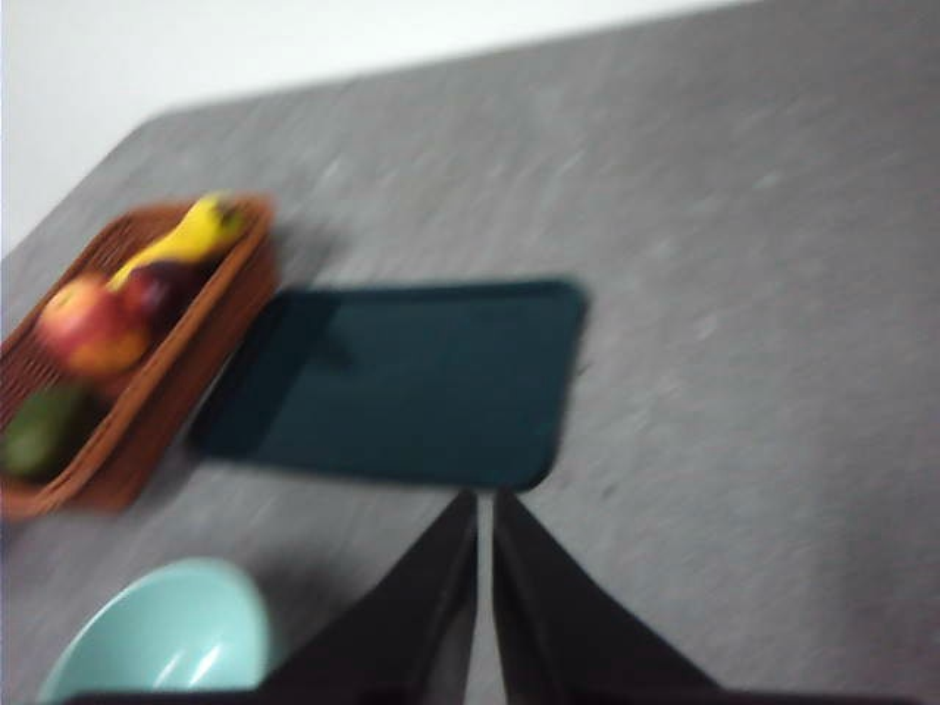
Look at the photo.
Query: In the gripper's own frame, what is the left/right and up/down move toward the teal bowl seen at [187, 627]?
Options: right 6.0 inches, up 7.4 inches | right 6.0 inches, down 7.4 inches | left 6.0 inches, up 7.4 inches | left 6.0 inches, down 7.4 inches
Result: left 6.0 inches, down 7.4 inches
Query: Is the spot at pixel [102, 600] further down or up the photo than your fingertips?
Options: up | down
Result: down
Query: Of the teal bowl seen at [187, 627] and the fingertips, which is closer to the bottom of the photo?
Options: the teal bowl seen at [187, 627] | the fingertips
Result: the teal bowl seen at [187, 627]
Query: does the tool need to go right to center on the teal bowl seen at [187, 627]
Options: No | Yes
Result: No
